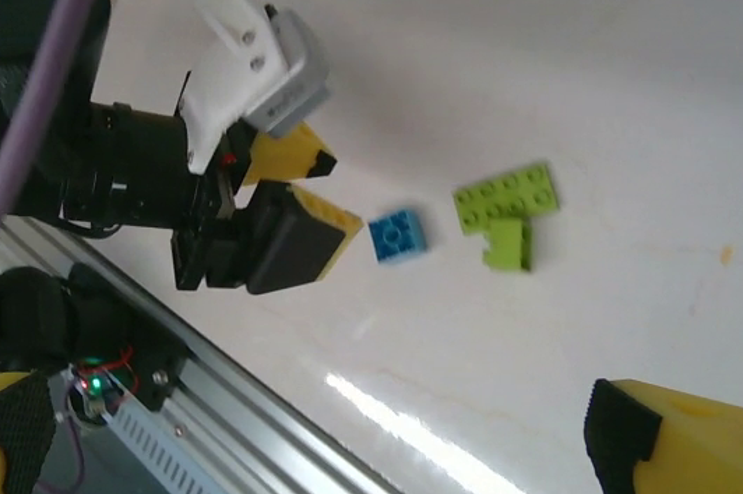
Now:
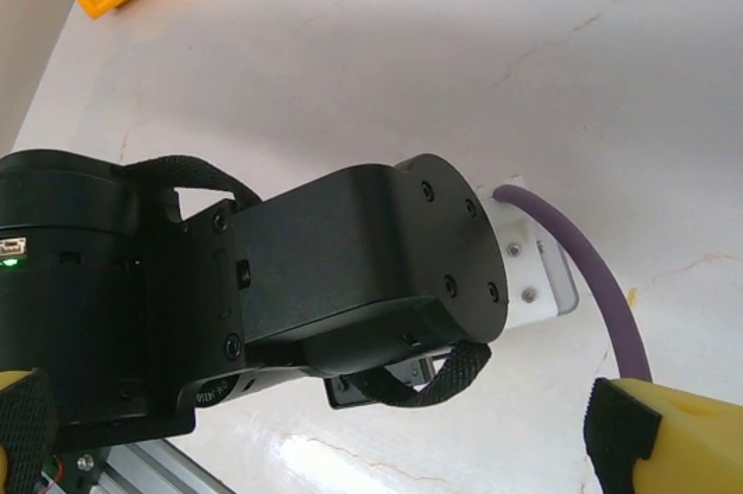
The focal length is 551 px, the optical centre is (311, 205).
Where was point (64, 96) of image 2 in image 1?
[138, 26]
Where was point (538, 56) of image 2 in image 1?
[646, 0]
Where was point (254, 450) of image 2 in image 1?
[323, 376]
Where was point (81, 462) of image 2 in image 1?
[156, 377]
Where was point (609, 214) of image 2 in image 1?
[709, 169]
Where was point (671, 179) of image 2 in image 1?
out of view
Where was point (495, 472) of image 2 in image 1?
[564, 413]
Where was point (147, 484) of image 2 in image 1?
[217, 400]
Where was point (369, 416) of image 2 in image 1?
[439, 353]
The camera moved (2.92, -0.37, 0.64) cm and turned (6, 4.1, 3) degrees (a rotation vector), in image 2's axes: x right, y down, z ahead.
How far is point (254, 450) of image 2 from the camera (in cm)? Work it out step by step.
In image 1: (323, 376)
Lens distortion: small
Without the rotation = (323, 376) rotated by (-6, -4.1, -3) degrees = (294, 442)
Shift in x = 294 - 254 = 40 px
Pixels from centre = 294 - 311 = -17 px
Depth = (focal length × move right - pixels from centre × move ahead) / shift = (551 × 2.92 - (-17) × 0.64) / 40 = (1608.92 - (-10.88)) / 40 = 1619.8 / 40 = 40.5 cm
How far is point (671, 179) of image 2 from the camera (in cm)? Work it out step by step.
In image 1: out of view, so can't triangulate
Estimated depth ≈ 31.2 cm
